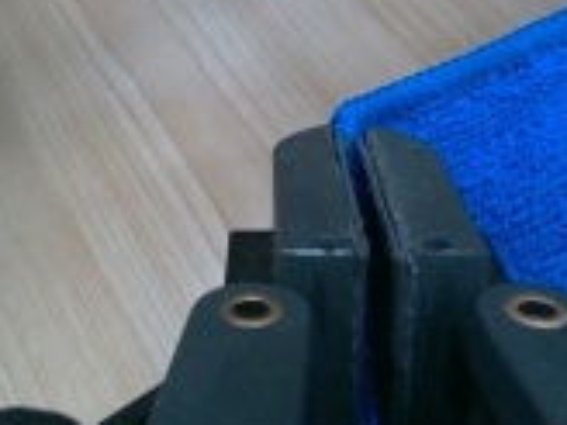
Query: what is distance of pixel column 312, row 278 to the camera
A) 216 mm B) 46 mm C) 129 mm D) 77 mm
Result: D
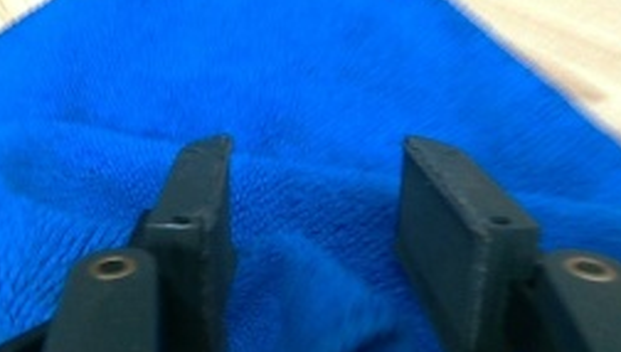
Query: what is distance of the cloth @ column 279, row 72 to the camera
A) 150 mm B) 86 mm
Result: A
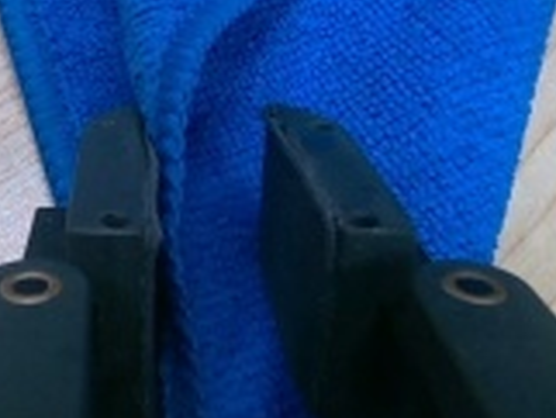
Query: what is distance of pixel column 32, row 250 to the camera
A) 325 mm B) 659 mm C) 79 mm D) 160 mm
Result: C
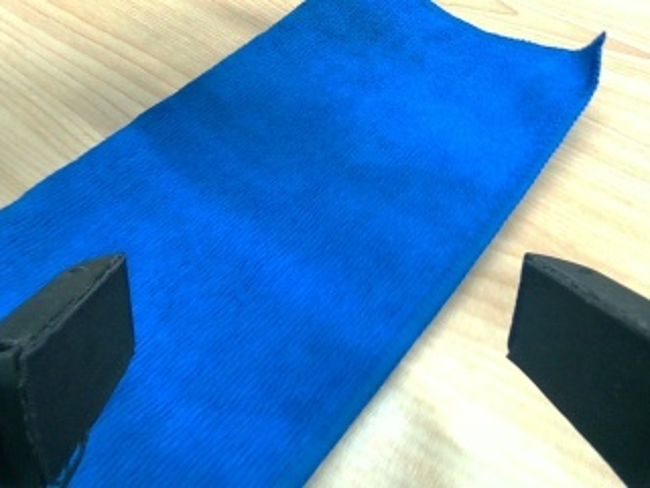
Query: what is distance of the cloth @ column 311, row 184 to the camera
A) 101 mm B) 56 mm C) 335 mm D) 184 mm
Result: D
